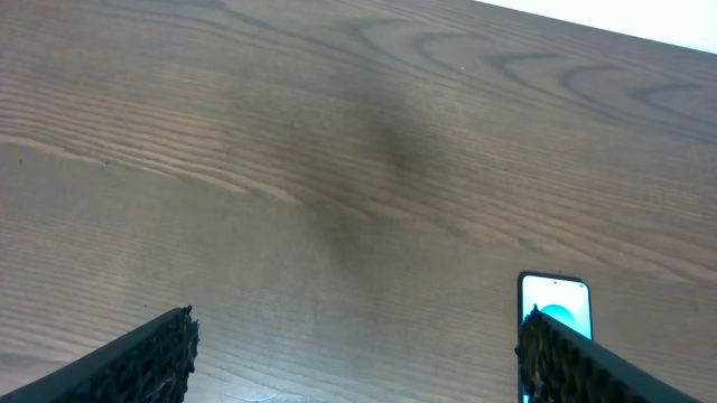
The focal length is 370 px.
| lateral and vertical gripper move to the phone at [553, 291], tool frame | 8.0 inches to the right, 7.1 inches down |
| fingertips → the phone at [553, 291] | 14.0 inches |
